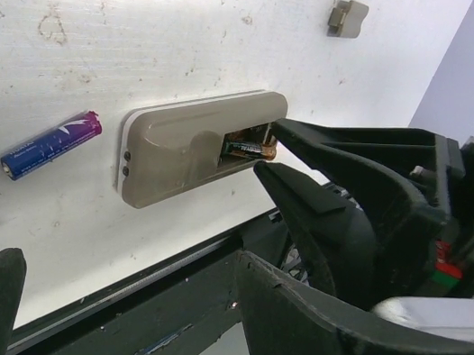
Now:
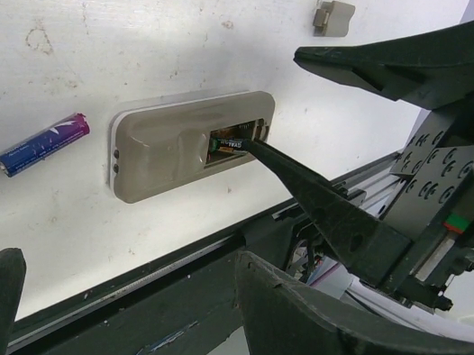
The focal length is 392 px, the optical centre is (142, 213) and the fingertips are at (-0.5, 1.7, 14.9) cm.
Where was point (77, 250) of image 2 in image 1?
[79, 256]
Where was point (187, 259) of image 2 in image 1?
[184, 261]
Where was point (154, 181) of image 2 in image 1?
[165, 185]
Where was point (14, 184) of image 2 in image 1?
[18, 187]
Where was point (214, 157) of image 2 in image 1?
[225, 160]
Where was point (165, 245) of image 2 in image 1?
[167, 249]
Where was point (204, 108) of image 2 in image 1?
[219, 109]
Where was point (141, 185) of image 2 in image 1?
[151, 189]
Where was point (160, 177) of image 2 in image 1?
[172, 180]
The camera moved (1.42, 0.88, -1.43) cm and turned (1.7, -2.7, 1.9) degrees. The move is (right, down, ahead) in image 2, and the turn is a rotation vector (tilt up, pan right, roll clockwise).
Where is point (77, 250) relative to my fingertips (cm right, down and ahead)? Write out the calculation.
In image 1: (79, 256)
Lens distortion: small
With the camera's turn undone = (79, 256) rotated by (-1.7, 2.7, -1.9) degrees = (99, 269)
Disparity in x = 99 - 77 = 22 px
Pixels from centre = 99 - 142 = -43 px
Depth = (focal length * move right - pixels from centre * move ahead) / disparity = (392 * 1.42 - (-43) * (-1.43)) / 22 = (556.64 - 61.49) / 22 = 495.15 / 22 = 22.5 cm
Right of the camera = (x - centre x) * depth / focal length = (77 - 142) * 22.5 / 392 = -3.7 cm
Down from the camera = (y - centre y) * depth / focal length = (250 - 213) * 22.5 / 392 = 2.1 cm
From the fingertips = (right, down, depth) - fingertips = (-3.7, 2.1, 22.5) - (-0.5, 1.7, 14.9) = (-3.2, 0.4, 7.6) cm
If I closed now, would that point be between the fingertips? no
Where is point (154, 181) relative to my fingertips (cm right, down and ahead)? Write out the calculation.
In image 1: (165, 185)
Lens distortion: small
With the camera's turn undone = (165, 185) rotated by (-1.7, 2.7, -1.9) degrees = (183, 196)
Disparity in x = 183 - 154 = 29 px
Pixels from centre = 183 - 142 = 41 px
Depth = (focal length * move right - pixels from centre * move ahead) / disparity = (392 * 1.42 - 41 * (-1.43)) / 29 = (556.64 - (-58.63)) / 29 = 615.27 / 29 = 21.2 cm
Right of the camera = (x - centre x) * depth / focal length = (154 - 142) * 21.2 / 392 = 0.6 cm
Down from the camera = (y - centre y) * depth / focal length = (181 - 213) * 21.2 / 392 = -1.7 cm
From the fingertips = (right, down, depth) - fingertips = (0.6, -1.7, 21.2) - (-0.5, 1.7, 14.9) = (1.1, -3.4, 6.3) cm
If I closed now, would that point be between the fingertips? no
